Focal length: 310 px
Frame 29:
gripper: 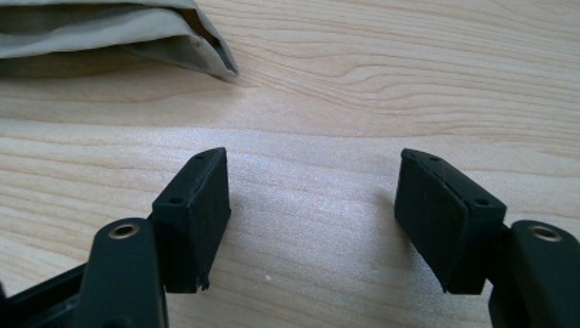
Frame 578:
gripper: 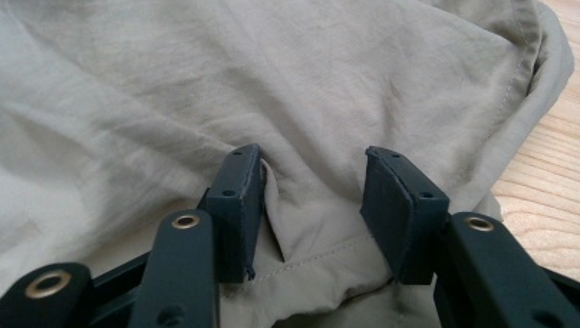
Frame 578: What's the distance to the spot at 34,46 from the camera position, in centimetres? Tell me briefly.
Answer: Estimated at 13 cm.
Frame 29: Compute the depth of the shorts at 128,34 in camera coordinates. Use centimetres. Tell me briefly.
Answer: Somewhere near 12 cm.
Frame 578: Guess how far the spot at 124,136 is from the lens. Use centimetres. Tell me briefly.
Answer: Looks like 10 cm.
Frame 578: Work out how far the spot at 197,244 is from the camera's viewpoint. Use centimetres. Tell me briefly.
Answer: That's 6 cm.
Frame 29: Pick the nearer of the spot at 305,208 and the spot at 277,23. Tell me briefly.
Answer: Should be the spot at 305,208.
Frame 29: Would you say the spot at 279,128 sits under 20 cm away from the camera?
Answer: Yes.
